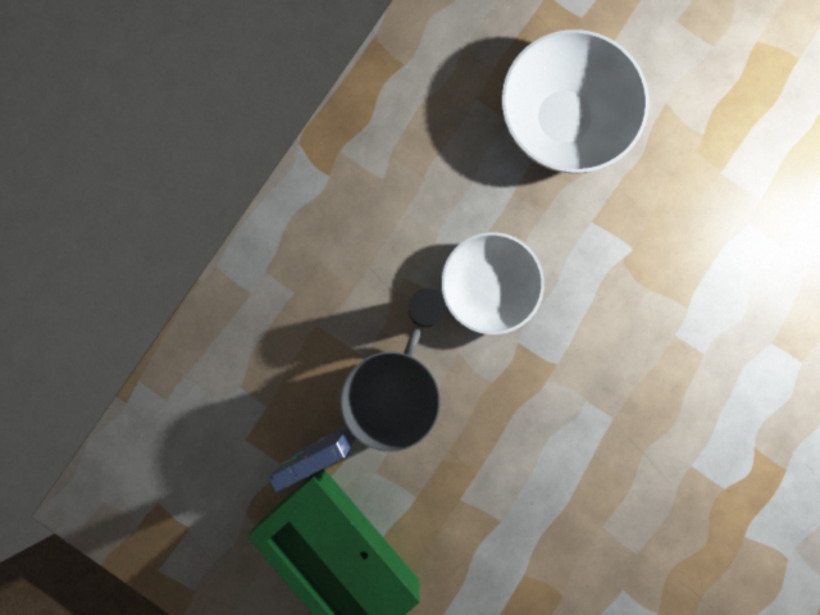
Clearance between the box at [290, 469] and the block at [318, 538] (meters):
0.012
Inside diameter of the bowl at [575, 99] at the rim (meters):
0.151
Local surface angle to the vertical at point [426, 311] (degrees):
90
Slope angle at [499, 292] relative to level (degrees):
0
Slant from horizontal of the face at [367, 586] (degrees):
0
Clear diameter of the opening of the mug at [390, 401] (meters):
0.093
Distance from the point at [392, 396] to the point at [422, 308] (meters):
0.118
